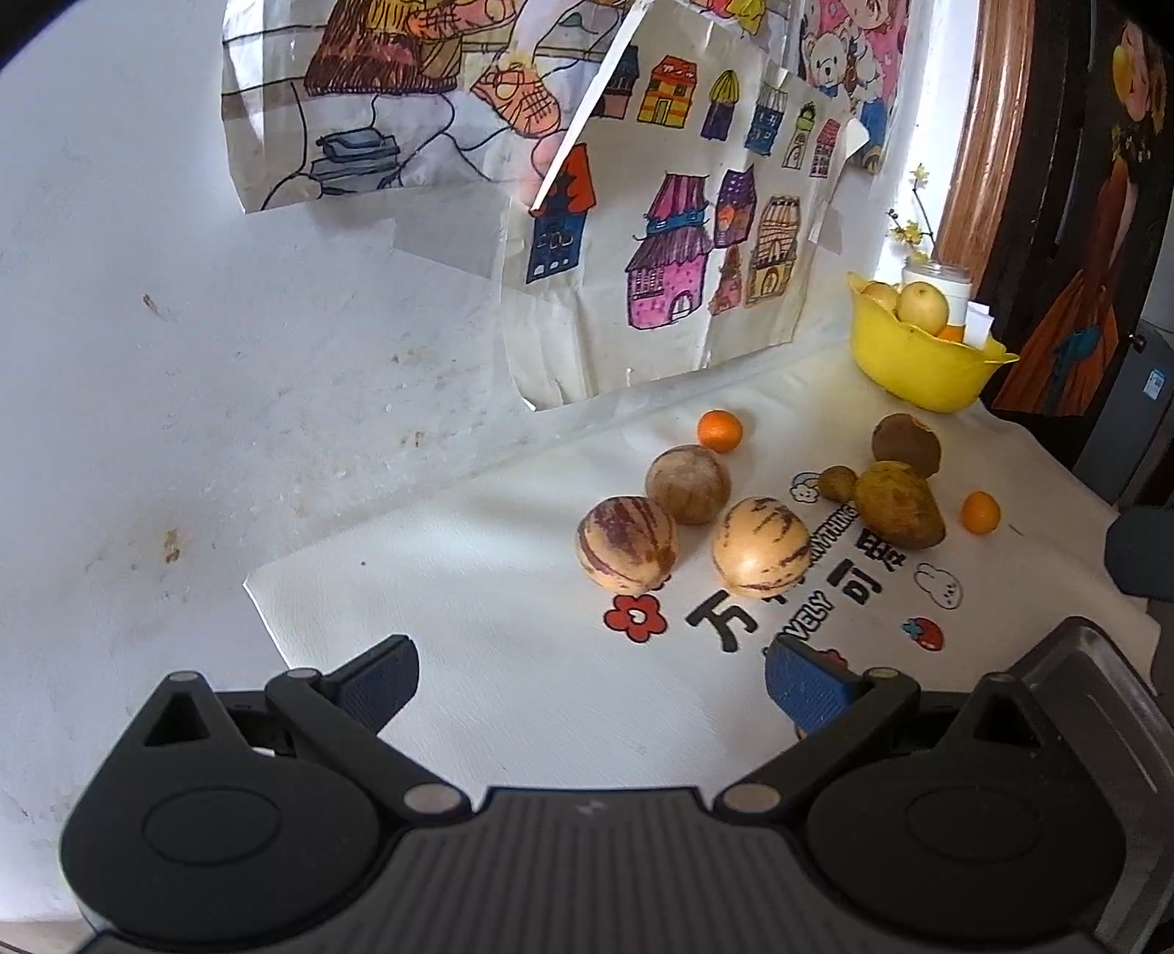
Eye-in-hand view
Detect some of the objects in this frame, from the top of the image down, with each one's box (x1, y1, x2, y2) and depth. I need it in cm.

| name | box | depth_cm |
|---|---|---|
| children's drawing poster | [502, 3, 863, 407] | 32.9 |
| white jar | [903, 257, 971, 327] | 43.7 |
| yellow plastic basket | [848, 273, 1018, 413] | 47.1 |
| yellow apple | [862, 281, 898, 312] | 51.0 |
| yellow apple | [896, 282, 949, 335] | 42.6 |
| small orange fruit | [697, 409, 743, 454] | 38.3 |
| small brown kiwi | [872, 413, 941, 478] | 38.4 |
| brown round fruit | [645, 445, 732, 525] | 30.7 |
| brown round fruit | [817, 465, 857, 504] | 35.7 |
| small orange fruit | [961, 491, 1002, 535] | 35.1 |
| brown round fruit | [576, 496, 679, 595] | 24.8 |
| brown round fruit | [712, 498, 811, 599] | 25.8 |

